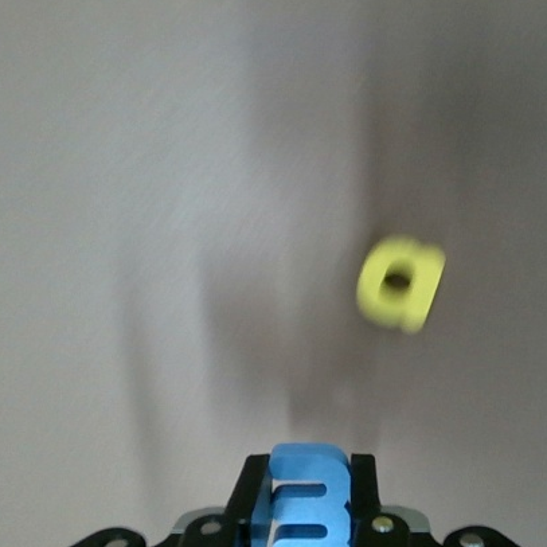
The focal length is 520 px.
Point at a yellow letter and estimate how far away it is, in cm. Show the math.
Location: (401, 272)
Edge pixels: (383, 325), (412, 240)
Size in the image = sqrt((412 - 383)**2 + (325 - 240)**2) = 90 px
Actual size ~ 3.1 cm
Depth = focal length * actual size / size in the image = 520 * 3.1 / 90 = 17.9 cm
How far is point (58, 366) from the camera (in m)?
0.18
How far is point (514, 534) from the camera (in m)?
0.20
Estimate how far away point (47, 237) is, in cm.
17.1
